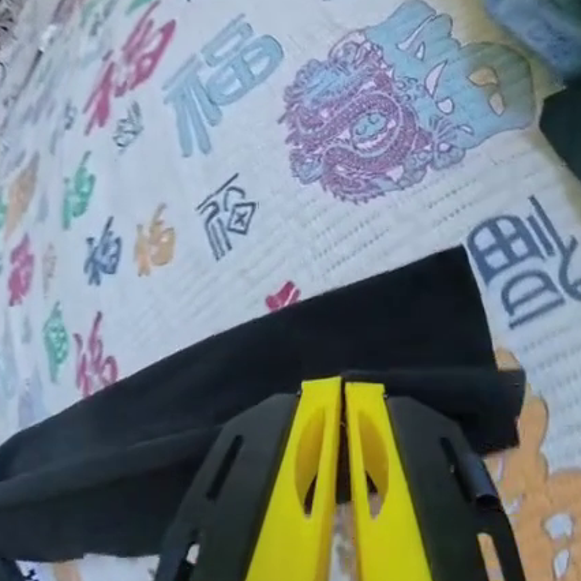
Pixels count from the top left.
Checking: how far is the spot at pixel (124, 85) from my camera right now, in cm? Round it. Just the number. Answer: 50
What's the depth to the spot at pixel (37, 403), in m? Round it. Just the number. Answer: 0.53
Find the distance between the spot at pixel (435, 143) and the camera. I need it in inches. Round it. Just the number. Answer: 9
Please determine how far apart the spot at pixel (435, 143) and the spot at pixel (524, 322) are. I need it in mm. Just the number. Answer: 130
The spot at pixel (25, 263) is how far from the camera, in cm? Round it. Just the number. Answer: 62
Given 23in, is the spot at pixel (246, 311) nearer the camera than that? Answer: yep
